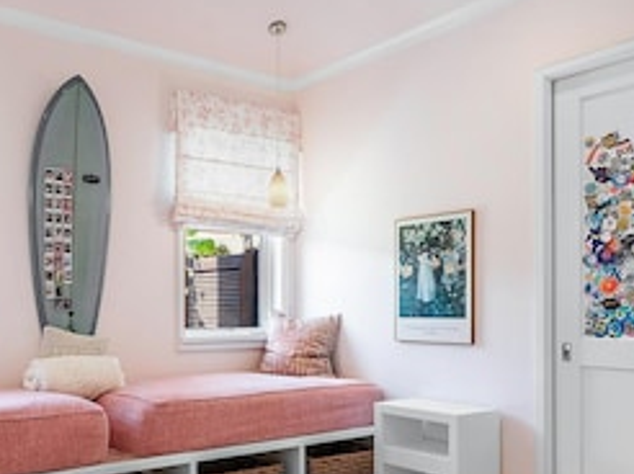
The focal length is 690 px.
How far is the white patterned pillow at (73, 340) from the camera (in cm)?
385.5
